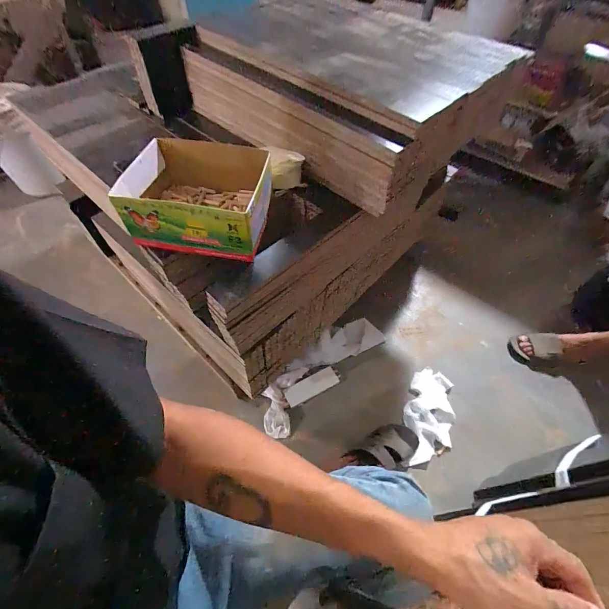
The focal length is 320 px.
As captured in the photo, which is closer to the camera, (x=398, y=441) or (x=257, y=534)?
(x=257, y=534)

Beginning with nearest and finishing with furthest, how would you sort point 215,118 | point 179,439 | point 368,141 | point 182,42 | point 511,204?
point 179,439
point 368,141
point 182,42
point 215,118
point 511,204

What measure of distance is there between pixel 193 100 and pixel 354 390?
98.2 cm

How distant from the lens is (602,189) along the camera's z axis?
4.240ft

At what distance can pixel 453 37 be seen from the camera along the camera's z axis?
704 millimetres

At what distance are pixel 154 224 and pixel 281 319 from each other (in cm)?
33.1

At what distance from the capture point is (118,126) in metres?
0.895

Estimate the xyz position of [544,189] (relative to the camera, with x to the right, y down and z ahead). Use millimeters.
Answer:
(1034, -495, 1391)

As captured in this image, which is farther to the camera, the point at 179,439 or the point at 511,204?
the point at 511,204

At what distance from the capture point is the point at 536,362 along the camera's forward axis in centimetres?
108.5

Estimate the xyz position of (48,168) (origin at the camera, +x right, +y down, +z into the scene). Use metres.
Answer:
(-1.021, -0.542, 1.287)

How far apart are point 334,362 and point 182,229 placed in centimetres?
69.7

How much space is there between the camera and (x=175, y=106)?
0.927 metres

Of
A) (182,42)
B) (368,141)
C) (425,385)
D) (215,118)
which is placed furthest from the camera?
(425,385)

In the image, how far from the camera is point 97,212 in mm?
920

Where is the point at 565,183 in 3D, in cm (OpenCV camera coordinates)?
(108.7, -50.5, 134.6)

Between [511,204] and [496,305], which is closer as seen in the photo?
[496,305]

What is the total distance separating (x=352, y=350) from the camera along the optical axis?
1.122 m

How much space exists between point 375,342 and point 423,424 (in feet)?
1.002

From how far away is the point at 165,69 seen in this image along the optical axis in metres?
0.836

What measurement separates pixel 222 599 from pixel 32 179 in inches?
64.60

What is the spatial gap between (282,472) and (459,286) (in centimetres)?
125.2

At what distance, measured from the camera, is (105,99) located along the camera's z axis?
88.8 cm
